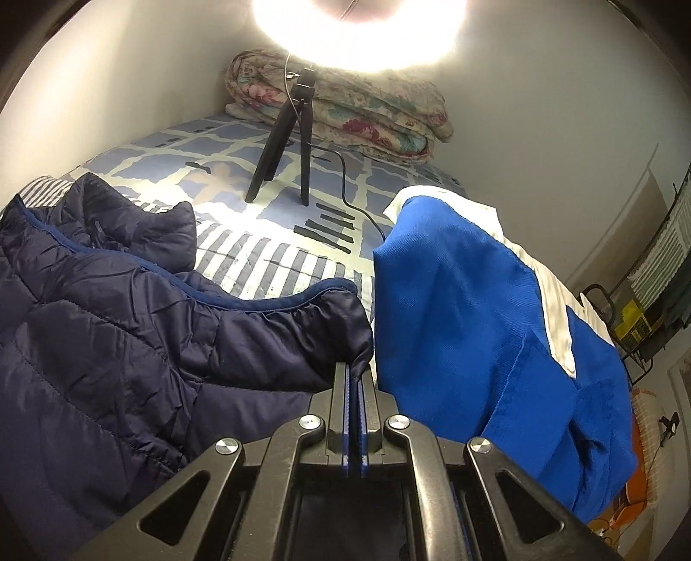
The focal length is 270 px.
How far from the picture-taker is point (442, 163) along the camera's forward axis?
3.722 feet

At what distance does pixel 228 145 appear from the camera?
1.474 ft

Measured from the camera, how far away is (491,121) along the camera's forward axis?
94.6cm

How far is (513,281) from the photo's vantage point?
6.83 inches

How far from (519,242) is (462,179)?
0.560m

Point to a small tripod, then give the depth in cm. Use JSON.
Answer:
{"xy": [273, 147], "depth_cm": 31.9}

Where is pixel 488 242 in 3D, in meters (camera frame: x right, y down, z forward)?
(0.107, -0.040, 0.179)

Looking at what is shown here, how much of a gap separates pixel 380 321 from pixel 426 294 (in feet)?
0.090

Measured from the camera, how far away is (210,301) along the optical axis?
160 mm

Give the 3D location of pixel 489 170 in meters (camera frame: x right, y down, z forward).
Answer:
(0.736, -0.641, 1.116)

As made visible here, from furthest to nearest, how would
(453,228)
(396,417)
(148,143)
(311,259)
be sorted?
(148,143) > (311,259) > (453,228) > (396,417)

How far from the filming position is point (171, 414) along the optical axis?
0.113m

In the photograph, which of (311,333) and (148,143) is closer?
(311,333)

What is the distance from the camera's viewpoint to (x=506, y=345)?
0.137 metres

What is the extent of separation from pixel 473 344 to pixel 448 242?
2.39 inches

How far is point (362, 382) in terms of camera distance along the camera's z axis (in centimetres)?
10.3

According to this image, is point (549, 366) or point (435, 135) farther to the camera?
point (435, 135)

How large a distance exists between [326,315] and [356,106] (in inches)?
29.88
